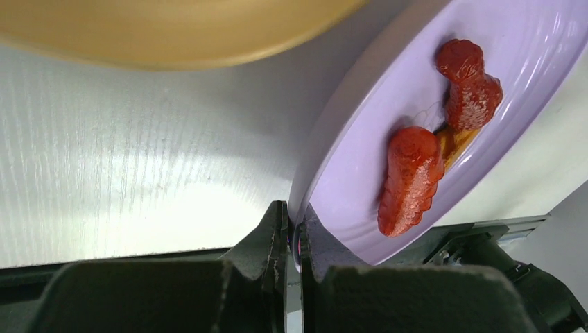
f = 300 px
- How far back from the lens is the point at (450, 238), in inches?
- Estimated at 16.7 inches.
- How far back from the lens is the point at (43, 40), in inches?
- Estimated at 2.8 inches.
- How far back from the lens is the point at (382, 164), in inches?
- Estimated at 6.8 inches.
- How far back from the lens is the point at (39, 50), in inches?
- Estimated at 2.8 inches.
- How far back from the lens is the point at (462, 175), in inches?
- Estimated at 8.8 inches.
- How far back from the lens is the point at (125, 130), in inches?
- Estimated at 4.9 inches.
